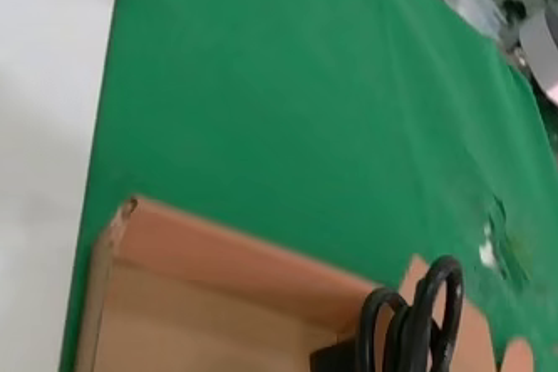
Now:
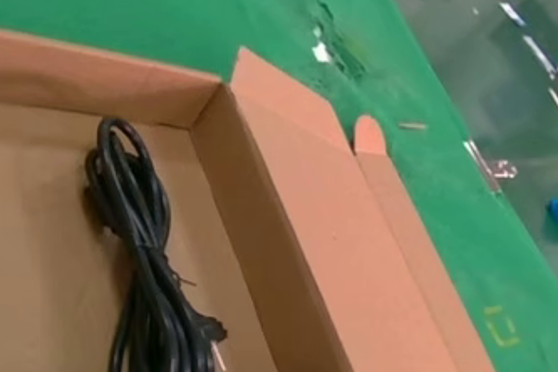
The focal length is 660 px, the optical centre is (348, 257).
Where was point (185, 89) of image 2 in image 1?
[342, 296]
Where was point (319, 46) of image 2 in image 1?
[486, 246]
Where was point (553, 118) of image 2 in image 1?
out of view
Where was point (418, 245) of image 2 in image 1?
out of view
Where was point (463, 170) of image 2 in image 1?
out of view
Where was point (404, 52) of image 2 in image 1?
out of view
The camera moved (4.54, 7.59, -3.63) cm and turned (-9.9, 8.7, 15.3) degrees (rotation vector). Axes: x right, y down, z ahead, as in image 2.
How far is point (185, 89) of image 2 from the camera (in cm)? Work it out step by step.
In image 1: (342, 296)
Lens distortion: small
With the camera's turn undone = (342, 296) rotated by (9.9, -8.7, -15.3) degrees = (237, 196)
Parallax in y = 196 - 89 = 107 px
Pixels from centre = 196 - 257 = -61 px
Depth = (focal length * move down - pixels from centre * move ahead) / parallax = (660 * 7.59 - (-61) * (-3.63)) / 107 = (5009.4 - 221.43) / 107 = 4787.97 / 107 = 44.7 cm
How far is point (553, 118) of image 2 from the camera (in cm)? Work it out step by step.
In image 1: out of view, so can't triangulate
Depth by eye: about 338.5 cm
